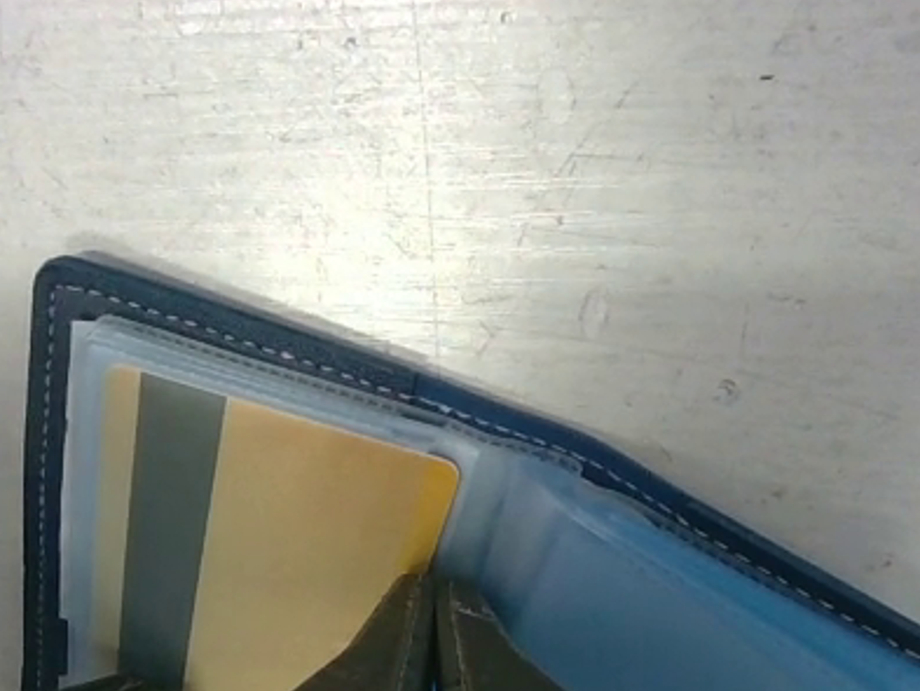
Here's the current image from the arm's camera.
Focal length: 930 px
left or right: which way must the tan-gold credit card at pixel (256, 525) be moved to line up with the gripper?
Options: right | left
=> right
Which side is the tan-gold credit card at pixel (256, 525) on compared to the card holder at pixel (673, 619) in the image, right or left?
Options: right | left
=> left
Would the gripper's fingertips pass the tan-gold credit card at pixel (256, 525) on a forward move of 2 cm?
Options: No | Yes
=> Yes
